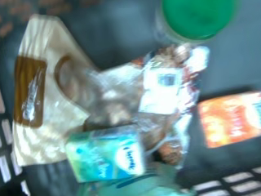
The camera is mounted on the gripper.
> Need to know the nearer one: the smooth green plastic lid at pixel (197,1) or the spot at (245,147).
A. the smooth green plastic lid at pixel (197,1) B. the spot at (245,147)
A. the smooth green plastic lid at pixel (197,1)
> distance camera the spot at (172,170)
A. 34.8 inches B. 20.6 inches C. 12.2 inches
C. 12.2 inches
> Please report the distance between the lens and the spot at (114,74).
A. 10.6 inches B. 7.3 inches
A. 10.6 inches
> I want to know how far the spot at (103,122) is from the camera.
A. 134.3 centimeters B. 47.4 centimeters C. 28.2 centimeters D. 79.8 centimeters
C. 28.2 centimeters
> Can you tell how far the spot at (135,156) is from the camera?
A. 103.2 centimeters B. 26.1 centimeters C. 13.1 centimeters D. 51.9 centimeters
B. 26.1 centimeters
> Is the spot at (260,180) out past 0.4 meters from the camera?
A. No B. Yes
A. No
